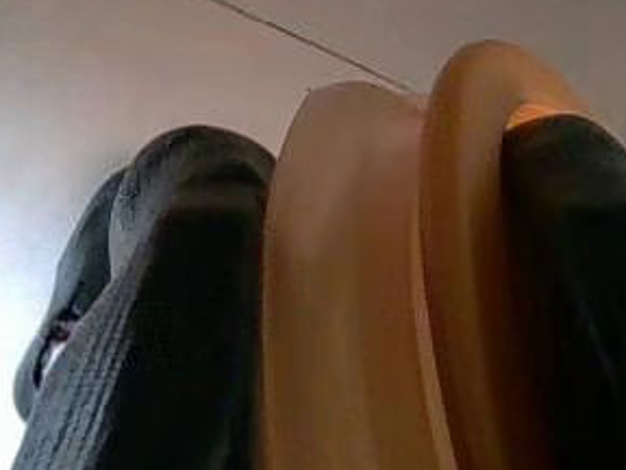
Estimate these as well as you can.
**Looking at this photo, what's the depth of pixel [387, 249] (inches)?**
3.1

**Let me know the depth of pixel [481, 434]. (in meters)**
0.069

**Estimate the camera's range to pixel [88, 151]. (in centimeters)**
60.1

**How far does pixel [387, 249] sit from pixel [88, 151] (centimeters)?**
54.9

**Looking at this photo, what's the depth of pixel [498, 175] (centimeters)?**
8.8

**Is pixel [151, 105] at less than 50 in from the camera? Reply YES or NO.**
YES

